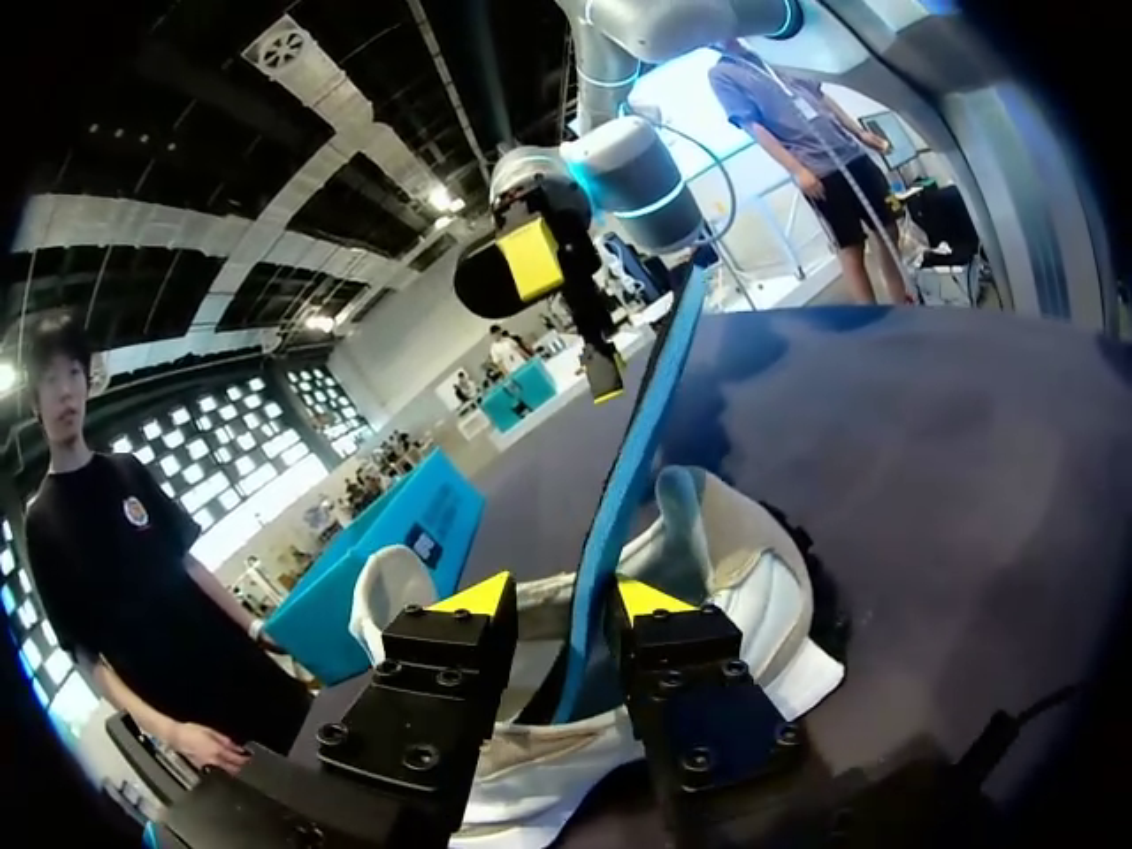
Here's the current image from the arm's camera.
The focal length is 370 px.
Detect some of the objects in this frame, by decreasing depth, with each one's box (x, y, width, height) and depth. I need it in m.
1. teal box: [481, 359, 74, 74], 1.519 m
2. teal box: [265, 449, 220, 236], 0.535 m

